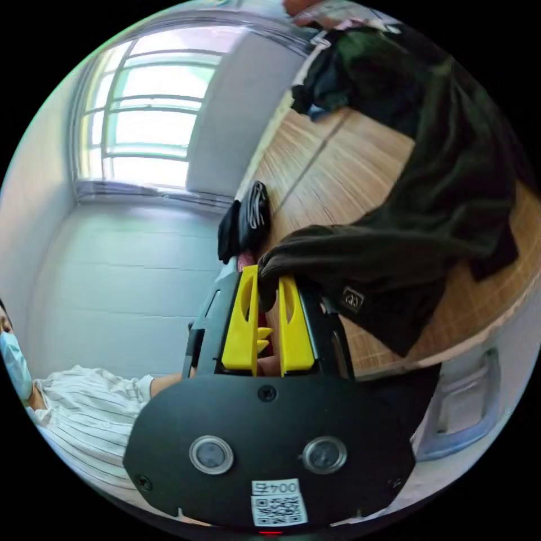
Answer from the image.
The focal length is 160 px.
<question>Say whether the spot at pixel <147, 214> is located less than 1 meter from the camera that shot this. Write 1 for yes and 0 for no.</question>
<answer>0</answer>
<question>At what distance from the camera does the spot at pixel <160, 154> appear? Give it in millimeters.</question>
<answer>Estimated at 1745 millimeters.</answer>
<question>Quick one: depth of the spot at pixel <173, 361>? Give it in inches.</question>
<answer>Approximately 55.4 inches.</answer>
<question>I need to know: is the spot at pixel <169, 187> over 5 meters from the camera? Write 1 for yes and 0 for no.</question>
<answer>0</answer>
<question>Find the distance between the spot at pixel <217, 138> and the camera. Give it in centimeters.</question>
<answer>Roughly 168.5 centimeters from the viewpoint.</answer>
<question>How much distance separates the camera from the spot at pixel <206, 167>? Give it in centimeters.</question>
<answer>About 205.5 centimeters.</answer>
